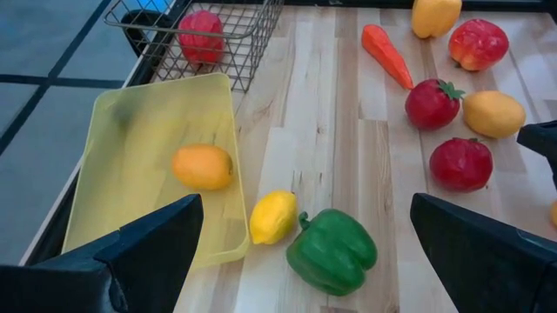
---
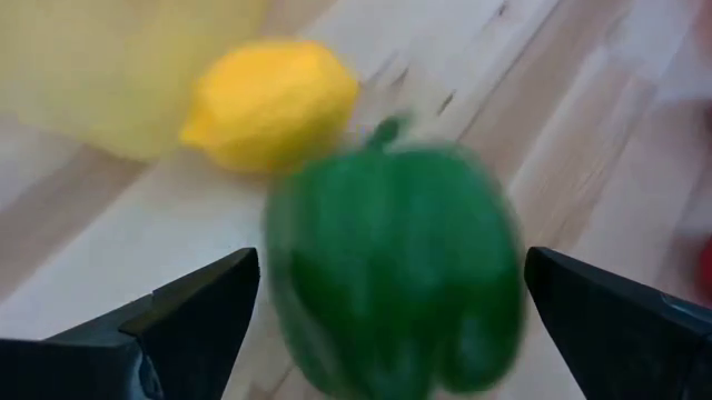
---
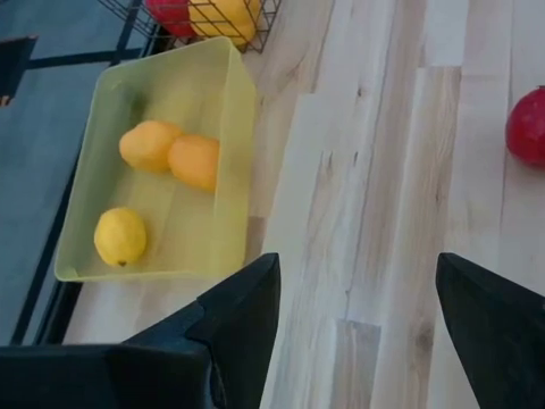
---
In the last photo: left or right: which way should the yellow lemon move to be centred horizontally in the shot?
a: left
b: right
b
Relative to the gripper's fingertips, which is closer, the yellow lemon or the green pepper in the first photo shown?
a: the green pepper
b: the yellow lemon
a
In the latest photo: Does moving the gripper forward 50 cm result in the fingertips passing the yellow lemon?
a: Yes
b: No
a
